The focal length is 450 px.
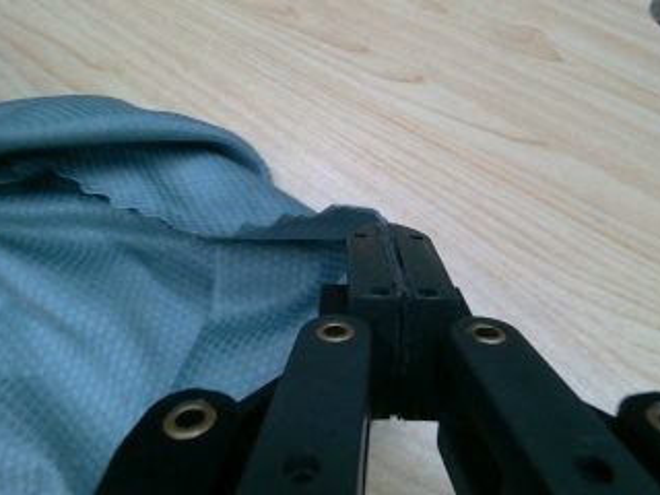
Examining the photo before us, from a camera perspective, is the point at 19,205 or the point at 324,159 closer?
the point at 19,205

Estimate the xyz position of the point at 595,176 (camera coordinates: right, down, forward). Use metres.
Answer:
(0.113, -0.030, 0.186)

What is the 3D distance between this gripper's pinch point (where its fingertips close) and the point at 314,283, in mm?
30

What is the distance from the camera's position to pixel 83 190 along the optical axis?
15.5 cm

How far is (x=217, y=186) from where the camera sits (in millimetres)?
160

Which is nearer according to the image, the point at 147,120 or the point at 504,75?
the point at 147,120

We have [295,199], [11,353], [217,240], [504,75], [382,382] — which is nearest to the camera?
[382,382]

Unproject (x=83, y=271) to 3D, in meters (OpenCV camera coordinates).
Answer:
(-0.076, 0.007, 0.142)

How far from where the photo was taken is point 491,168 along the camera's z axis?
187 mm

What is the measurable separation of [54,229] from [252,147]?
8.0 cm

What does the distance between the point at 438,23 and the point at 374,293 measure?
8.24 inches

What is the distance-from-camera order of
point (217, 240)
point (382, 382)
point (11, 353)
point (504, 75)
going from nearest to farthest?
point (382, 382)
point (11, 353)
point (217, 240)
point (504, 75)

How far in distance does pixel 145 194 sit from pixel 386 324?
4.34 inches

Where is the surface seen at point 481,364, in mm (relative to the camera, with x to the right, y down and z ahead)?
(22, 17, 64)

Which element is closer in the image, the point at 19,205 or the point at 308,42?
the point at 19,205

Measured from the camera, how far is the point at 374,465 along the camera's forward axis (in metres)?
0.13

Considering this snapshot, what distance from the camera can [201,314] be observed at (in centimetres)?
13.4

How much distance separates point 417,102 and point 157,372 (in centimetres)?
15.8

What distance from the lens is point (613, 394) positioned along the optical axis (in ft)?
0.46

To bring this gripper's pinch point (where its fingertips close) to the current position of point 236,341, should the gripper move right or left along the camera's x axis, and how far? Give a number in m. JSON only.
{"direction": "left", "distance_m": 0.039}

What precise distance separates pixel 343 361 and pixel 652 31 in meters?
0.28

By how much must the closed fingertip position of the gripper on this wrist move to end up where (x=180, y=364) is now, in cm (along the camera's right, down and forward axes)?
(-5.4, 2.6, 1.3)

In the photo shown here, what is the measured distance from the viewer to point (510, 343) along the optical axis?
0.227 feet

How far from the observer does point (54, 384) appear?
0.375 ft

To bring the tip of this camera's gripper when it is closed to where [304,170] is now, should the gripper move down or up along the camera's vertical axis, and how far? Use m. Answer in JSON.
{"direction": "up", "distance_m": 0.038}

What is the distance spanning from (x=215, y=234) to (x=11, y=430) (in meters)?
0.07

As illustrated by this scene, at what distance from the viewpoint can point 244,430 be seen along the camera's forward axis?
0.196 feet
